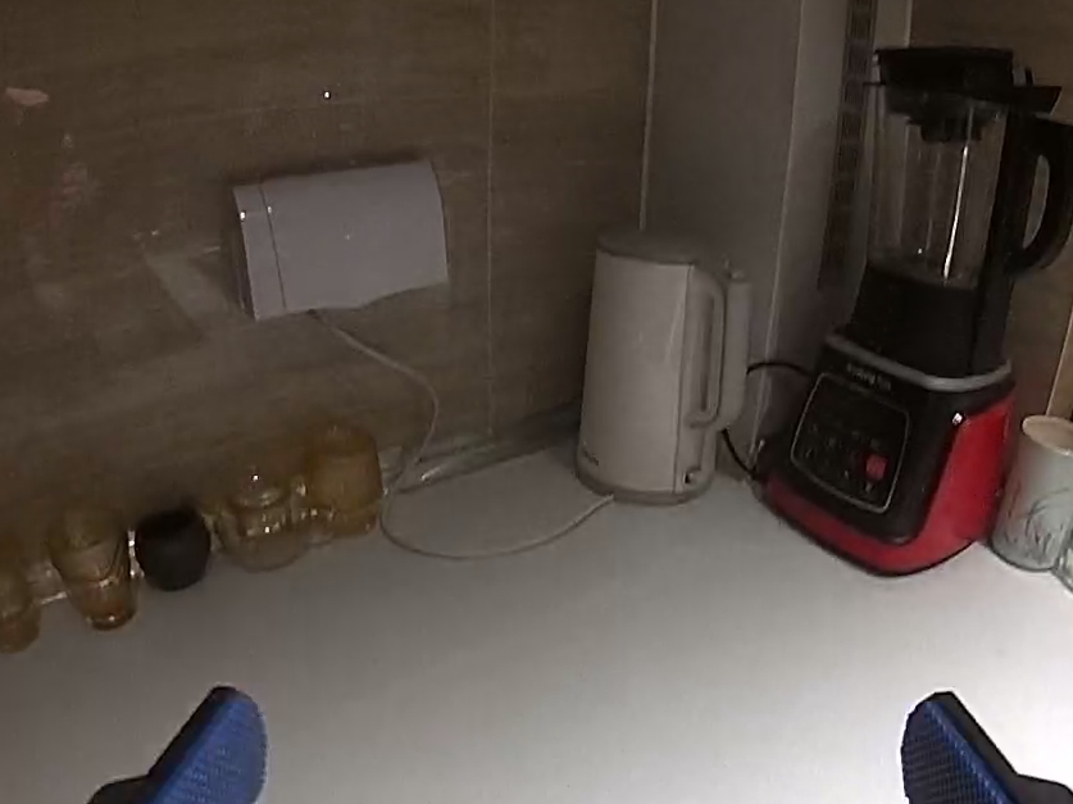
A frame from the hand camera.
A crop window starts centred on the image; to bring it closer to the mug, should it slide left or right?
right
To grab the mug, should the gripper move toward the left or right side of the image?
right
If the camera pans right, will the red blender drift toward the middle of the frame?
yes
If this photo were cut into a left photo and a right photo, which one, right or left, would the red blender mostly be missing from?
left
If you swept your eyes up from the bottom edge of the picture, which of the white kettle or the mug would you come to first?
the mug
